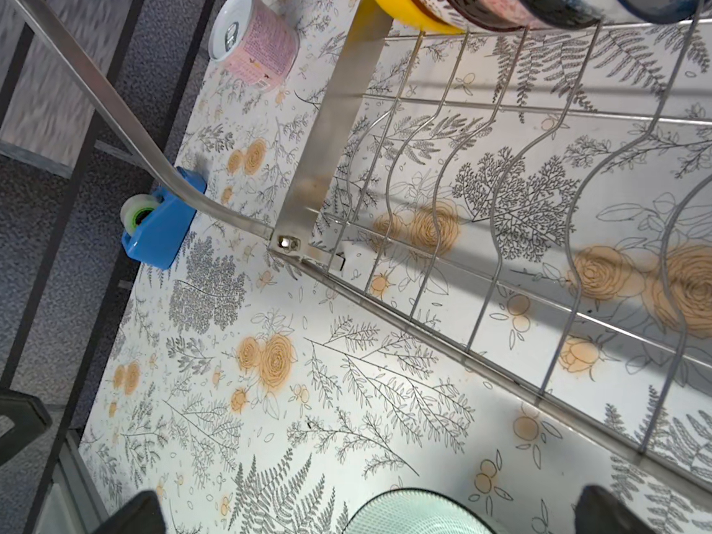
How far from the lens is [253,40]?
42.3 cm

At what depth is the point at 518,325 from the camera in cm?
22.9

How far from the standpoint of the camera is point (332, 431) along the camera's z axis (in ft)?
0.97

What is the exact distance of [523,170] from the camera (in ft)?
0.82

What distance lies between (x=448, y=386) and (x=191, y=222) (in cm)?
40.0

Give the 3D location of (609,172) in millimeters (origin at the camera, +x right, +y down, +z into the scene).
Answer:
(134, -46, 217)

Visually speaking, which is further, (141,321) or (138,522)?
(141,321)

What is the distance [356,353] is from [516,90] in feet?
0.64

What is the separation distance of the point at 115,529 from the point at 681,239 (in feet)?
0.76

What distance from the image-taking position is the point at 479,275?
25.0 cm

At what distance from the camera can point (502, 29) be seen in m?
0.22

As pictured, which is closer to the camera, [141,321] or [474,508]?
[474,508]

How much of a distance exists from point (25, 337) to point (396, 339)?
0.56 m

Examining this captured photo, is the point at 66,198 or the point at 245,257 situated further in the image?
the point at 66,198

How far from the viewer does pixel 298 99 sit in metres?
0.44

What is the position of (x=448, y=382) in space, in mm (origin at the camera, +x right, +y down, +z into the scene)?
(56, 65, 247)

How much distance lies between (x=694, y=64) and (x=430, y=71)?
167 millimetres

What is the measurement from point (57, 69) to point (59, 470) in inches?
20.45

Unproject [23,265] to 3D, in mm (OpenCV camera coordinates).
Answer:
(-434, -2, 557)

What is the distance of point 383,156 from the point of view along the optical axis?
331 mm

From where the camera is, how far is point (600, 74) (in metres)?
0.23

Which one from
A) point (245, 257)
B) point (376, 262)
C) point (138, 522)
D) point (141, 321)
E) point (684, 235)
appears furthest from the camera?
point (141, 321)

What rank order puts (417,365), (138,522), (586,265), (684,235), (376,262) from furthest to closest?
(376,262), (417,365), (586,265), (684,235), (138,522)
